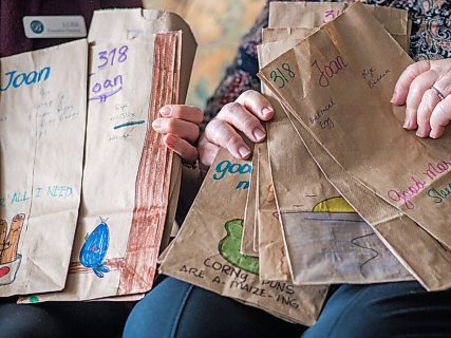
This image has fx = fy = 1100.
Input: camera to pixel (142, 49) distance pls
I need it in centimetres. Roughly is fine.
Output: The camera is 118 cm from pixel (142, 49).
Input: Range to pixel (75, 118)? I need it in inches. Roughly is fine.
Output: Its depth is about 47 in.
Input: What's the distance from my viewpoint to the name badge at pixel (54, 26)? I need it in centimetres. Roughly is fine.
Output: Around 131 cm.
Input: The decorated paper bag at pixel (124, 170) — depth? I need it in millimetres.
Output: 1143 mm or so.
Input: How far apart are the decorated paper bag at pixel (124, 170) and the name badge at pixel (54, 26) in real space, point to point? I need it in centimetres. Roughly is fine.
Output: Straight line: 26 cm.
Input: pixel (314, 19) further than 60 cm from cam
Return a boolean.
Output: true
